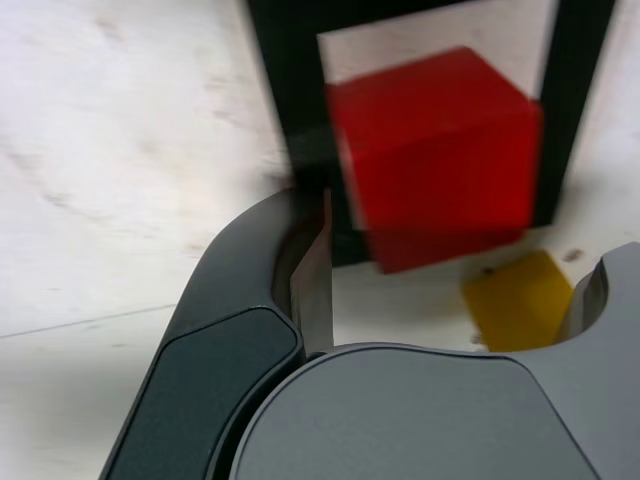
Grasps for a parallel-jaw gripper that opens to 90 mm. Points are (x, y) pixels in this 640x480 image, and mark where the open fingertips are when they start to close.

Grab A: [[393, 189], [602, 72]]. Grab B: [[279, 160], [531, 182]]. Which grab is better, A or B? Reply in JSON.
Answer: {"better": "B", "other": "finger_hits_object"}

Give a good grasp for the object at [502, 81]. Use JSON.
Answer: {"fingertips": [[344, 247], [563, 15]]}

